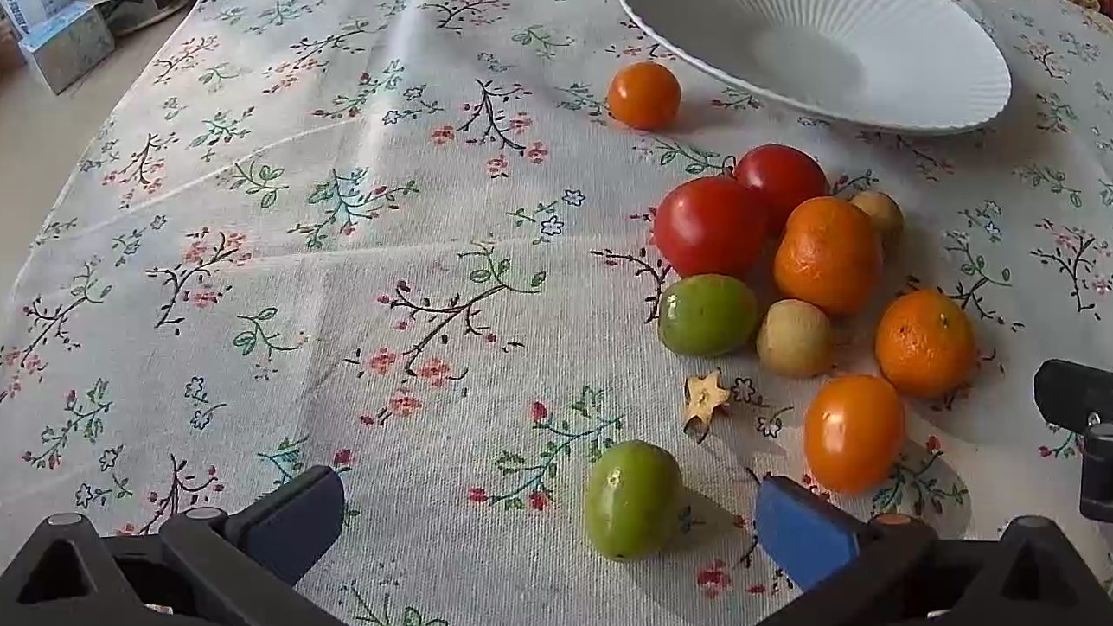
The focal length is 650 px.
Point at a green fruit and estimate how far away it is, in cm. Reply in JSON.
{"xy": [706, 315], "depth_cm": 19.7}
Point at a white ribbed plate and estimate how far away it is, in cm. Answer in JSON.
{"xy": [812, 23], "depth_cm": 31.5}
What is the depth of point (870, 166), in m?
0.252
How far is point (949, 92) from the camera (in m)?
0.255
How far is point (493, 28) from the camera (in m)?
0.328
